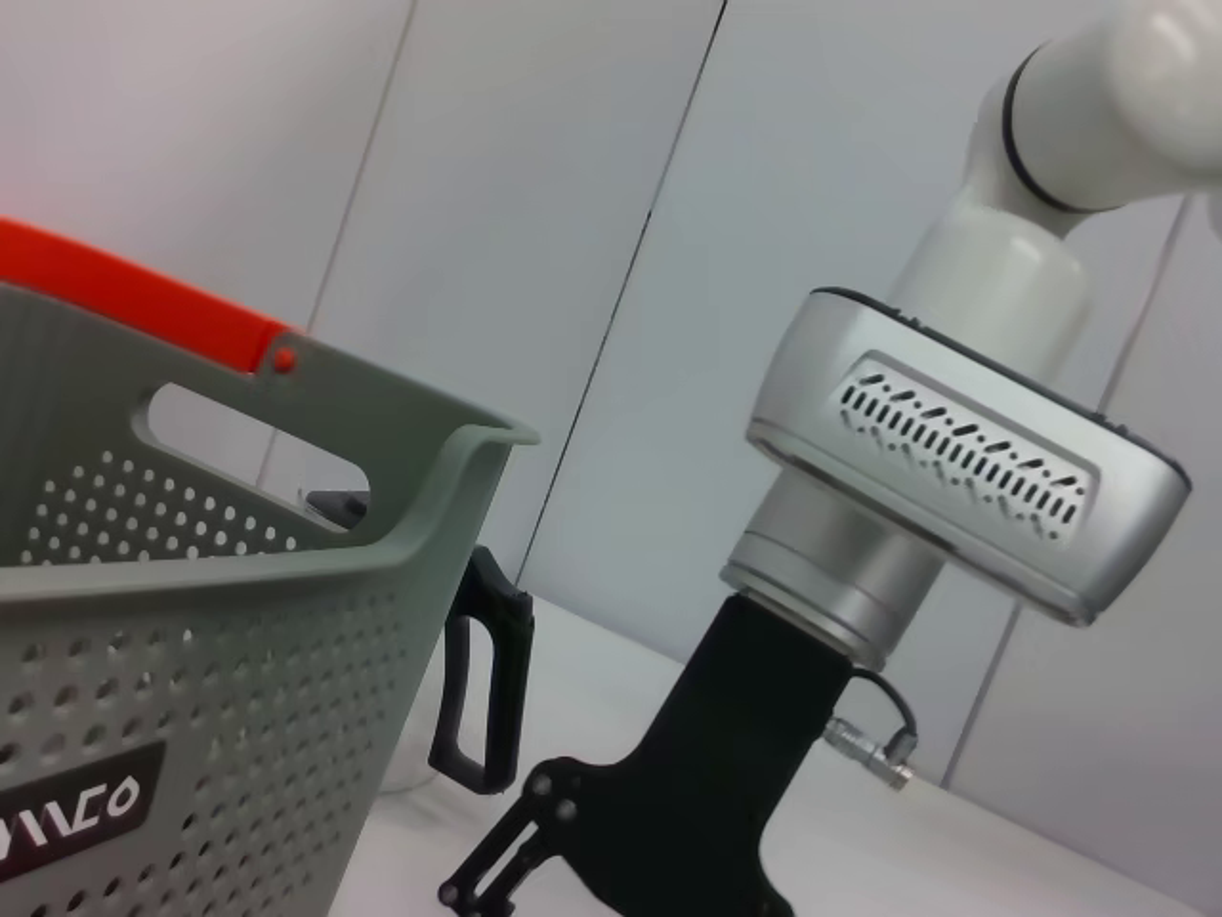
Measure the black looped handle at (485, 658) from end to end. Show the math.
Actual span ≈ 10.2 cm
Edges: (470, 790), (497, 566)
Span in the image = √((497 - 470)² + (790 - 566)²) = 226 px
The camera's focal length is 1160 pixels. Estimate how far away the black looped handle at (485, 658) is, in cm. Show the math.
Distance = focal length · actual span / span in the image = 1160 · 10.2 / 226 = 52.4 cm
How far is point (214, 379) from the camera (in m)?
0.45
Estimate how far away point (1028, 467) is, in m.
0.33
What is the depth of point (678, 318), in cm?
99.4
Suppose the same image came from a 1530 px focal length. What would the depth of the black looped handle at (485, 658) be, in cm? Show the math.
Distance = focal length · actual span / span in the image = 1530 · 10.2 / 226 = 69.1 cm
